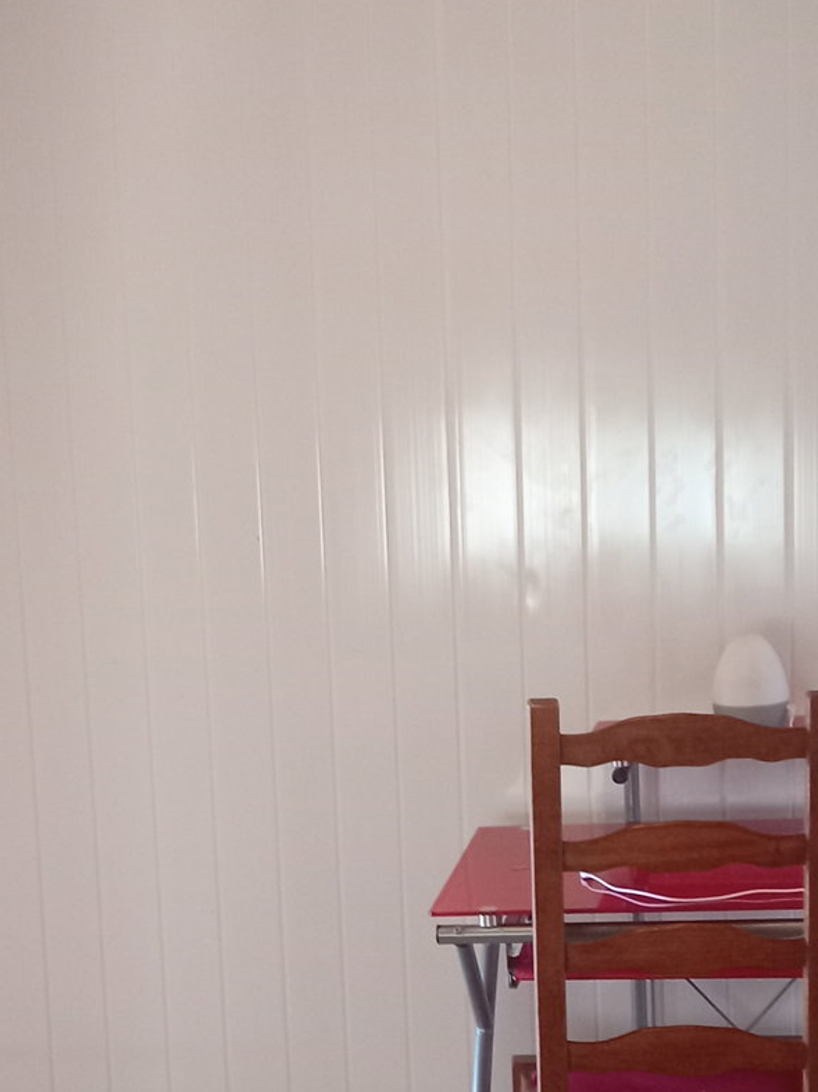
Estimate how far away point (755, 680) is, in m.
3.17
